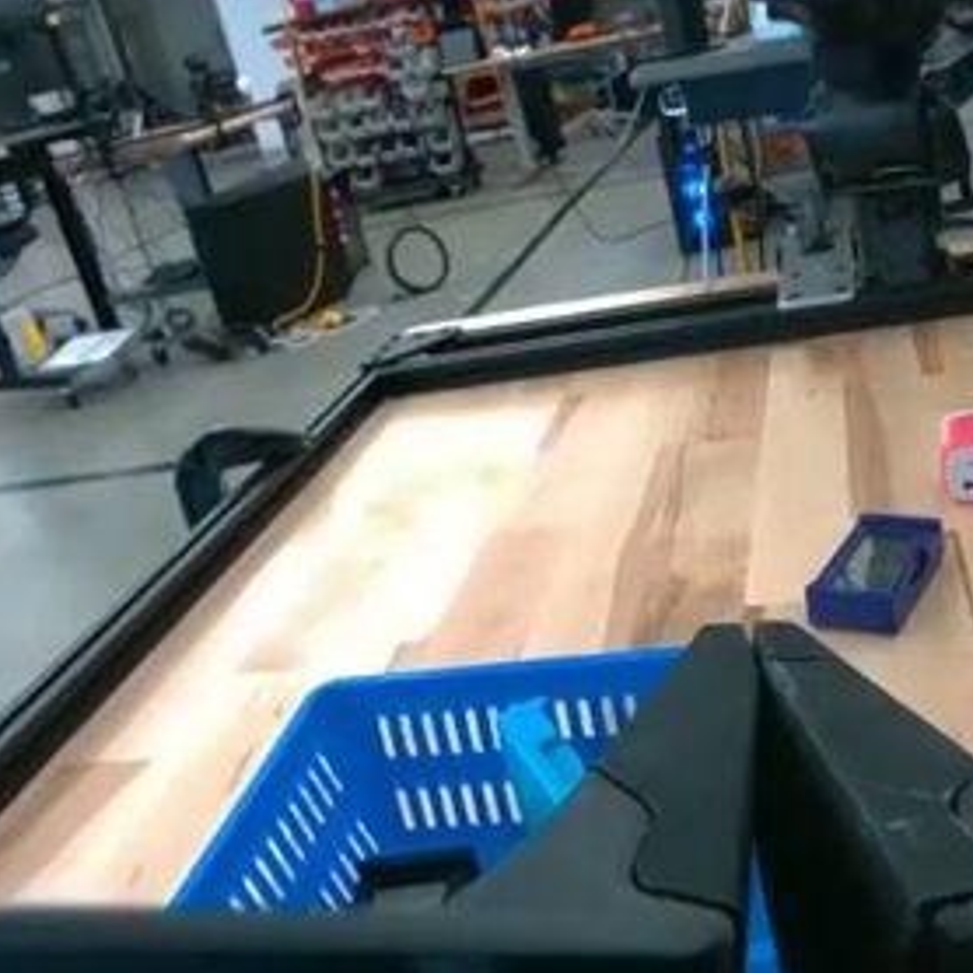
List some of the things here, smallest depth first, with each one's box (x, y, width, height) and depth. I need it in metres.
dark blue digital device: [805, 514, 140, 120]; 0.427 m
black box: [186, 161, 182, 168]; 4.202 m

